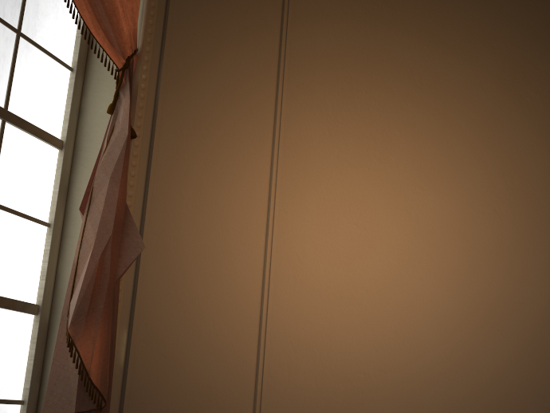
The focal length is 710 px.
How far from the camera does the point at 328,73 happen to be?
3.60m

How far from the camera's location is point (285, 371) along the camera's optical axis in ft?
10.1

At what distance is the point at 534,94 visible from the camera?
4.19m

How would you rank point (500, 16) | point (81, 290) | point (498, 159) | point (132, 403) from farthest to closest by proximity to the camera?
point (500, 16) → point (498, 159) → point (132, 403) → point (81, 290)

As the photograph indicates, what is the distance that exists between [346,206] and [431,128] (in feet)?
2.57

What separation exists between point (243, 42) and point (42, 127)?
3.34 feet

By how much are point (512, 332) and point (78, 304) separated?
241cm

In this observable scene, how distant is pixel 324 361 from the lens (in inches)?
127

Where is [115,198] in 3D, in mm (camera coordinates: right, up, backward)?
(-540, 24, -2485)

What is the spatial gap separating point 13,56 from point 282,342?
5.07 ft

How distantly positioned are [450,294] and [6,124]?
229 cm

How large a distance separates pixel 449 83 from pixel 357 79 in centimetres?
65

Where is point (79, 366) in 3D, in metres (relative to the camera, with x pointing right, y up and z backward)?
(-0.62, -0.51, -2.28)

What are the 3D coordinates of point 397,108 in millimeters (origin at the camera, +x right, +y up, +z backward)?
(662, 528, -3811)

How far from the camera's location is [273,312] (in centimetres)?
310

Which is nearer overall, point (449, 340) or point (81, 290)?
point (81, 290)

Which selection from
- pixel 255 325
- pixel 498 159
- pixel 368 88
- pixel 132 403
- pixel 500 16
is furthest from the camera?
pixel 500 16

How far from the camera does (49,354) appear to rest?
8.39ft

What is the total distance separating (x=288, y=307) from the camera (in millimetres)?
3160

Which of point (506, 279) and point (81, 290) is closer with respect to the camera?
point (81, 290)

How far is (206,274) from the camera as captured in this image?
2.89m

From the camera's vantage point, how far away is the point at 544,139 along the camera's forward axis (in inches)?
162

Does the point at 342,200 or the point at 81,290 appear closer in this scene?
the point at 81,290
